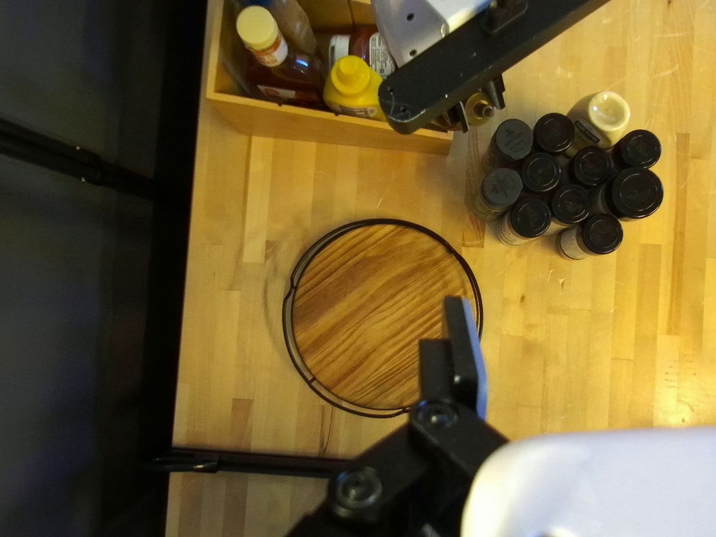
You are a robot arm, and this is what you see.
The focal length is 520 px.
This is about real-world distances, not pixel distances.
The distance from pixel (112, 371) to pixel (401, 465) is 81 cm.
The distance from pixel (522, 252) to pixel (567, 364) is 15 cm.
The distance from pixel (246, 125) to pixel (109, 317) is 36 cm.
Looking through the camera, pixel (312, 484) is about 67 cm away.
